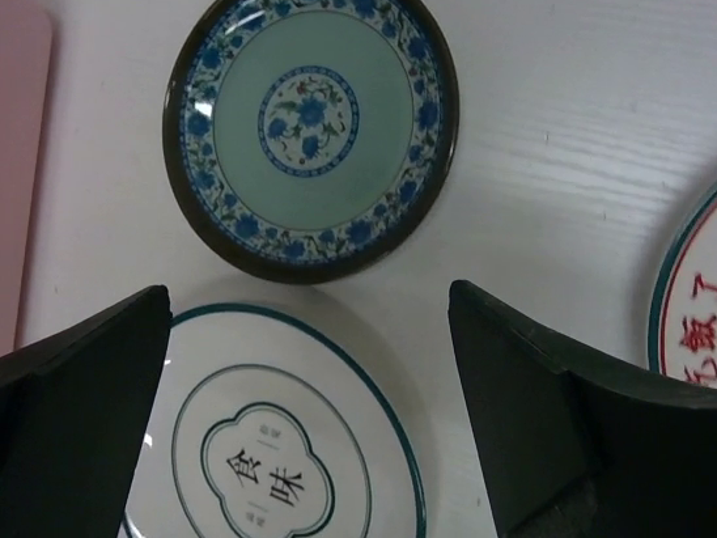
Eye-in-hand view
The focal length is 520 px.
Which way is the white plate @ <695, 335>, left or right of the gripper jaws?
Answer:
right
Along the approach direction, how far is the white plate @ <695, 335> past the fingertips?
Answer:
approximately 8 millimeters
